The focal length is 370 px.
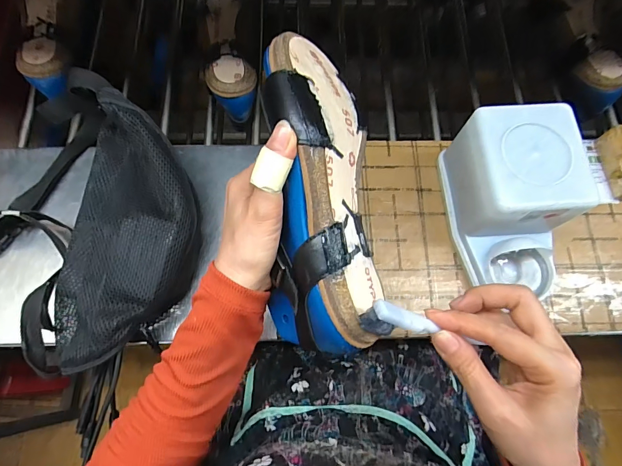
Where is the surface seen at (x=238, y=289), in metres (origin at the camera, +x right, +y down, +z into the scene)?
(-0.049, 0.038, 0.247)

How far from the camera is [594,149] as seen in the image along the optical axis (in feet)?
1.507

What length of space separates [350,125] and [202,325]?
176 mm

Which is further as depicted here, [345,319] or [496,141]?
[496,141]

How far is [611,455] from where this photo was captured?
1.088 m

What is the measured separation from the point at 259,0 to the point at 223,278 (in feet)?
1.614

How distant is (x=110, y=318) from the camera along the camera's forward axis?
327mm

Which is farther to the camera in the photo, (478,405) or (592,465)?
(592,465)

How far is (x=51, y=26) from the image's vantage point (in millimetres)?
513

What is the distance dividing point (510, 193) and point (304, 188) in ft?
0.661

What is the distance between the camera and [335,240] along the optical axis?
0.784 ft

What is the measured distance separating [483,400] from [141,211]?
1.027 feet

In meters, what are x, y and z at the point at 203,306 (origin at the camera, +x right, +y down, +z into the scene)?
(-0.073, 0.050, 0.252)

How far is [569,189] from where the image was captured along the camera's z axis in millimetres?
324

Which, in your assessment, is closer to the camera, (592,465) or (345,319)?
(345,319)

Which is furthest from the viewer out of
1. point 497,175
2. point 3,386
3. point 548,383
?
point 3,386

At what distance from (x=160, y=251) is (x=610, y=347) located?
4.277 feet

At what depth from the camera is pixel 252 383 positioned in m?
0.428

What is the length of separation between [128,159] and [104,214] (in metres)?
0.060

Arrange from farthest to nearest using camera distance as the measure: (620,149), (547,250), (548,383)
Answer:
1. (620,149)
2. (547,250)
3. (548,383)

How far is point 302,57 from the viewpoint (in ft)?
0.867

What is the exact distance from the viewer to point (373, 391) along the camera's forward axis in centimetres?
37.8

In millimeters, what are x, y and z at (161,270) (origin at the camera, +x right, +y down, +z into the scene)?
(-135, 34, 334)
